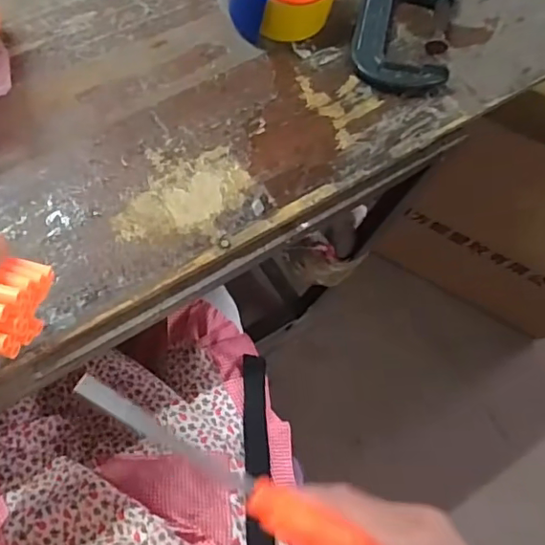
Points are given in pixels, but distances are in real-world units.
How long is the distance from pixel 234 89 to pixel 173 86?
0.059 metres

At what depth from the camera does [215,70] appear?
20.46 inches

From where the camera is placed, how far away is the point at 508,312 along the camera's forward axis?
4.117 feet

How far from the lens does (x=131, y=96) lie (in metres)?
0.493

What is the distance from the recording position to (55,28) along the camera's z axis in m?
0.503

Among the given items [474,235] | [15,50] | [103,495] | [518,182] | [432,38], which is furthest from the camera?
[474,235]

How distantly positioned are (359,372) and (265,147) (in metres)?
0.797

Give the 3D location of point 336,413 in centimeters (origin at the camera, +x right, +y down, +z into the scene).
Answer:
(12.1, 29.0, 121.5)

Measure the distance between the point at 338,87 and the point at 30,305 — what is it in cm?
37.2

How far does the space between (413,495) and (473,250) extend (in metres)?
0.510

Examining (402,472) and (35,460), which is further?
(402,472)

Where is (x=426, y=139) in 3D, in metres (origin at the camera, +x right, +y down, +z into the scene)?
(0.139, -0.126, 0.533)

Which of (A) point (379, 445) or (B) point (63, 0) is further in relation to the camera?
(A) point (379, 445)

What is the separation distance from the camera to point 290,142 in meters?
0.507

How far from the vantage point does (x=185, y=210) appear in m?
0.467

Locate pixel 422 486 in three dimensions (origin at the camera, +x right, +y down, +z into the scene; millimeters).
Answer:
(288, 428, 1225)

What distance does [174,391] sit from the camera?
546mm

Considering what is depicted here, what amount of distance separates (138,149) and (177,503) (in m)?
0.309

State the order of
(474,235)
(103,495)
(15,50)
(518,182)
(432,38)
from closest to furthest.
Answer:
(103,495) → (15,50) → (432,38) → (518,182) → (474,235)

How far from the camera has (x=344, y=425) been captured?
121.6 centimetres

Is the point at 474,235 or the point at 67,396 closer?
the point at 67,396

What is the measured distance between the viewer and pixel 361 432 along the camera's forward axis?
121.7cm

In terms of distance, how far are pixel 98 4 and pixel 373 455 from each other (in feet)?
3.361
